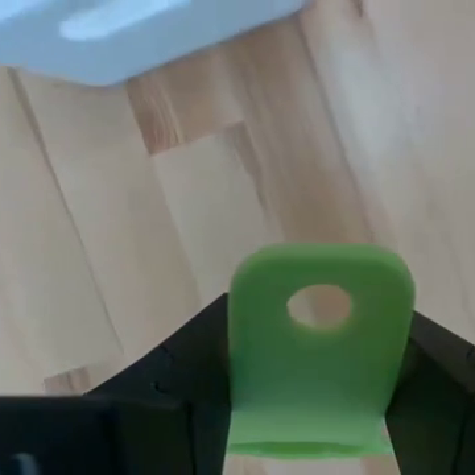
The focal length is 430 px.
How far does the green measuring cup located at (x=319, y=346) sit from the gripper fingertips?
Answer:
The gap is 0.030 meters.
